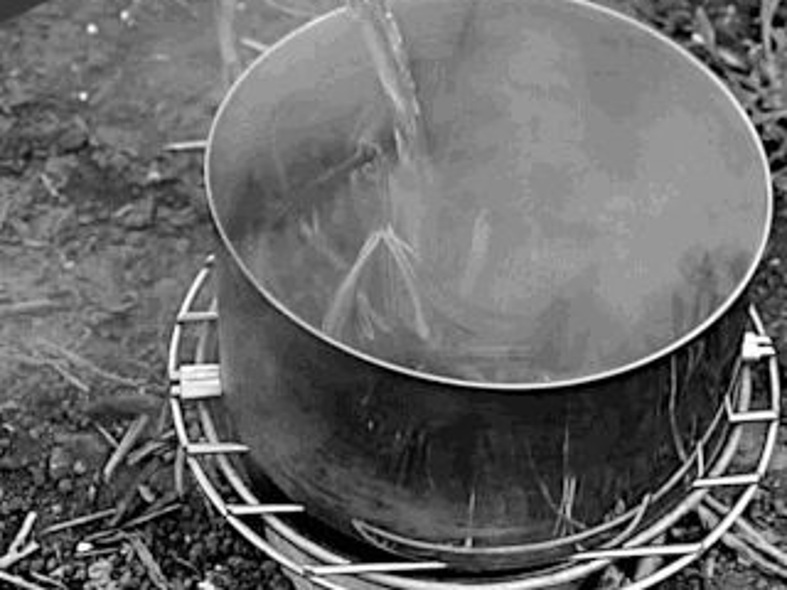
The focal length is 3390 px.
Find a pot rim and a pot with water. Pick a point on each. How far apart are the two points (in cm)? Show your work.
Pot rim: at (485, 382), depth ≈ 82.0 cm
Pot with water: at (483, 276), depth ≈ 91.4 cm
Difference across the image ≈ 2.3 cm
Depth difference = 91.4 − 82.0 = 9.4 cm
Straight-line distance = √(difference across the image² + depth difference²) = √(2.3² + 9.4²) = 9.7 cm
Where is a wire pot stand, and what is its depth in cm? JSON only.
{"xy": [441, 581], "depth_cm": 83.7}
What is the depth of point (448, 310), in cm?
90.2
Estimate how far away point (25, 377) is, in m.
0.950
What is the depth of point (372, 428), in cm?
78.8
